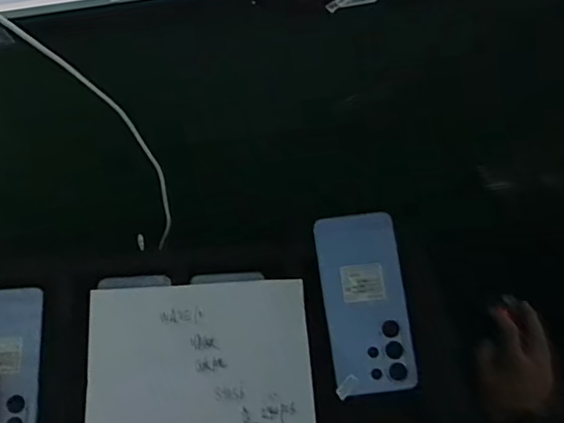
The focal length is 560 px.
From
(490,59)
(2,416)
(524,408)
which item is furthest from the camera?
(490,59)

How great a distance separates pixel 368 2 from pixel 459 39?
33.6 cm

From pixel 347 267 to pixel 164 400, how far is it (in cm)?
21.1

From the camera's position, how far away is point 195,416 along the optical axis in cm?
50.2

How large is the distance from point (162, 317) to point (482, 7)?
0.55 m

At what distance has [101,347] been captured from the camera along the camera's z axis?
1.708 feet

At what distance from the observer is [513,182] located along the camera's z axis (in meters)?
0.81

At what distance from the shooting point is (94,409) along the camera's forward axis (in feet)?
1.63

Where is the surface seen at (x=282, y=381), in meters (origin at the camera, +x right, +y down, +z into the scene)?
(0.000, 0.155, 0.513)

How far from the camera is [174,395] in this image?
1.670ft

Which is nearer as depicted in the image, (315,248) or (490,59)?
(315,248)

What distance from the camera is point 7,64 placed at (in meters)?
0.51

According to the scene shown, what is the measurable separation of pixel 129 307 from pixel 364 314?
225 mm

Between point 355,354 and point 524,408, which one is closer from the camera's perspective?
point 355,354

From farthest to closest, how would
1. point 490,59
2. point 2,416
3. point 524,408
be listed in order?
point 490,59, point 524,408, point 2,416

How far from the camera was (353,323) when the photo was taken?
0.54 metres

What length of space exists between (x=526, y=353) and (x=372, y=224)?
0.28 metres

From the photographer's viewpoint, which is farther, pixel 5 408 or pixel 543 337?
pixel 543 337

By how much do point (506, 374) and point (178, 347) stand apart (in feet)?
1.33

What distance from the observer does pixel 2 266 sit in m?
0.56

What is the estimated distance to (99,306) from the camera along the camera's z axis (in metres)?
0.53

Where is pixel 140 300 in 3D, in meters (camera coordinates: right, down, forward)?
(-0.138, 0.087, 0.539)

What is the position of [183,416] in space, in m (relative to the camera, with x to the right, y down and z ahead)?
(-0.089, 0.186, 0.502)
